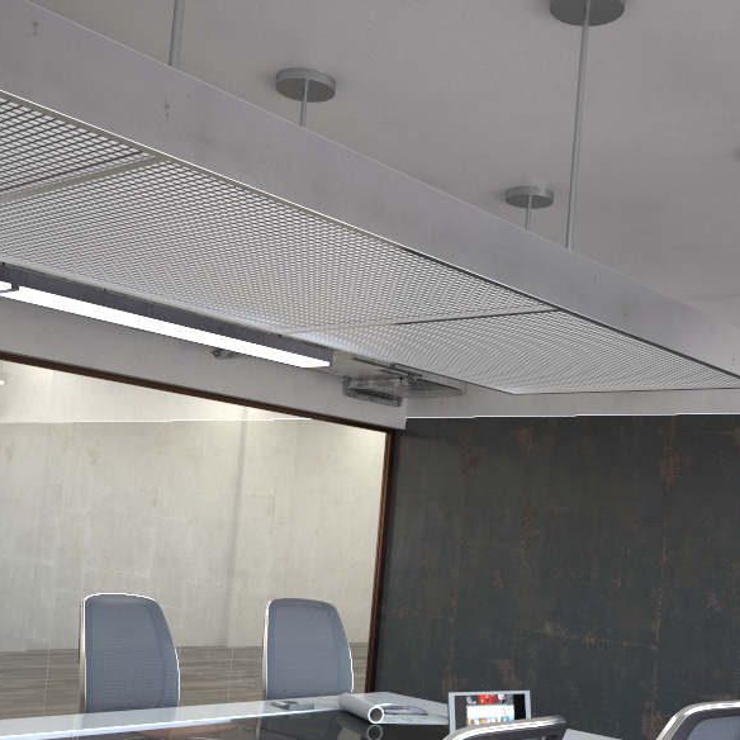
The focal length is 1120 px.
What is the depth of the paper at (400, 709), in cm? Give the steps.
Opposite edges: (339, 707), (447, 708)
Real size ≈ 45.6 cm
Apparent size = √((447 − 339)² + (708 − 707)²) = 108 px
Depth = focal length × real size ÷ apparent size = 1120 × 45.6 ÷ 108 = 472.9 cm
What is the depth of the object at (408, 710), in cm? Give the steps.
Opposite edges: (383, 708), (427, 712)
Real size ≈ 19.3 cm
Apparent size = √((427 − 383)² + (712 − 708)²) = 44 px
Depth = focal length × real size ÷ apparent size = 1120 × 19.3 ÷ 44 = 491.3 cm
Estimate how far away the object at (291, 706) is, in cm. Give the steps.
Opposite edges: (271, 705), (314, 705)
Real size ≈ 18.5 cm
Apparent size = 314 − 271 = 43 px
Depth = focal length × real size ÷ apparent size = 1120 × 18.5 ÷ 43 = 481.9 cm
